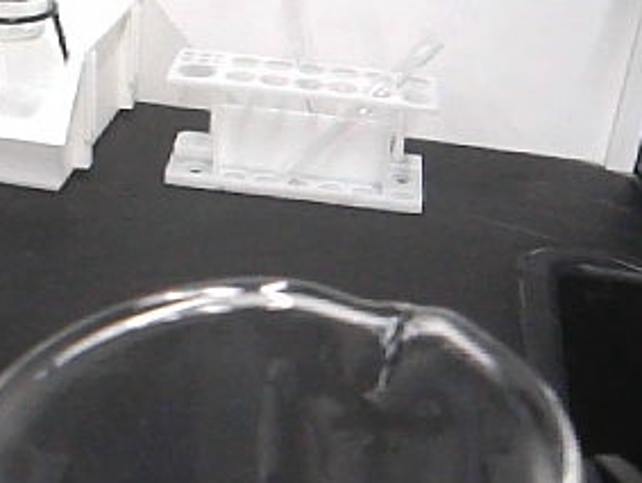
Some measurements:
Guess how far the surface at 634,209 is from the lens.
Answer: Approx. 0.982 m.
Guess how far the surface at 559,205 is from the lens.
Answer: Approx. 0.978 m.
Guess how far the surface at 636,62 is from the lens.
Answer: Approx. 1.005 m.
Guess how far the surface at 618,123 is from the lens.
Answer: Approx. 1.037 m.
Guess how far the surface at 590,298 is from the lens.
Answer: Approx. 0.887 m.
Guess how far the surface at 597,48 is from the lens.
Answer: Approx. 1.013 m.
